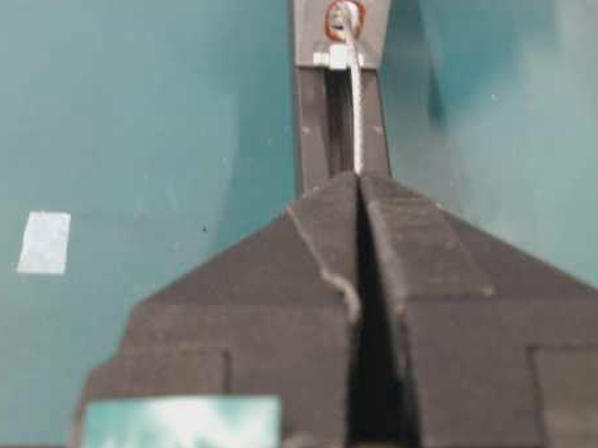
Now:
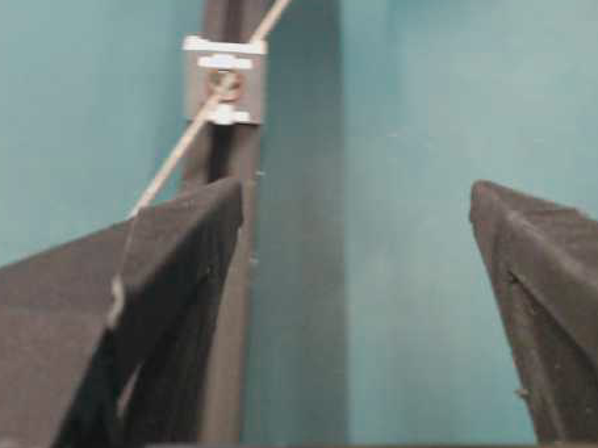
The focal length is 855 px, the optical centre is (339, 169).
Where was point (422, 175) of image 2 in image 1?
[533, 135]
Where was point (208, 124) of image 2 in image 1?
[321, 69]
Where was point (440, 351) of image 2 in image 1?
hidden
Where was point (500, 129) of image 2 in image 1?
out of view
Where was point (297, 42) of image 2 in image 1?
hidden
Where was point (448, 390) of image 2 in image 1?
out of view
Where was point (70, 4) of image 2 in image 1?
out of view
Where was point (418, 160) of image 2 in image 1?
[526, 121]
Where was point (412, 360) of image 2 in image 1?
hidden
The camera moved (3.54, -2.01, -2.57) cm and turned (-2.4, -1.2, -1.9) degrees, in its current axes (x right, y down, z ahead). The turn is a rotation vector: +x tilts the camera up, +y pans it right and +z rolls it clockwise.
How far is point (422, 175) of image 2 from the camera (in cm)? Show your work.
In image 1: (533, 135)
Lens distortion: small
With the camera's turn undone = (533, 135) rotated by (2.4, 1.2, 1.9) degrees = (554, 106)
Shift in x = 554 - 422 = 132 px
Pixels from centre = 554 - 339 = 215 px
Depth = (focal length × move right - pixels from centre × move ahead) / shift = (855 × 3.54 - 215 × (-2.57)) / 132 = (3026.7 - (-552.55)) / 132 = 3579.25 / 132 = 27.1 cm
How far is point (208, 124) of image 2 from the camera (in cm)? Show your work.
In image 1: (321, 69)
Lens distortion: small
With the camera's turn undone = (321, 69) rotated by (2.4, 1.2, 1.9) degrees = (343, 32)
Shift in x = 343 - 208 = 135 px
Pixels from centre = 343 - 339 = 4 px
Depth = (focal length × move right - pixels from centre × move ahead) / shift = (855 × 3.54 - 4 × (-2.57)) / 135 = (3026.7 - (-10.28)) / 135 = 3036.98 / 135 = 22.5 cm
